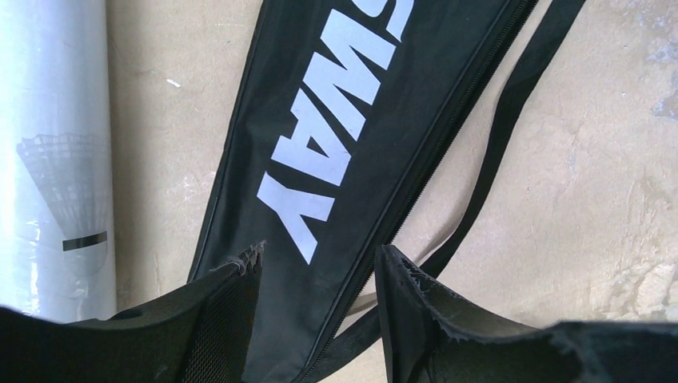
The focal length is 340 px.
Which sideways nudge to the black strap at pixel (x=360, y=335) is the risky one with the white tube at pixel (x=57, y=262) nearby, right or left from the camera's view?
Answer:
left
After a horizontal flip of the image, would the black strap at pixel (x=360, y=335) sit on the left side of the white tube at pixel (x=57, y=262)?
Answer:
yes
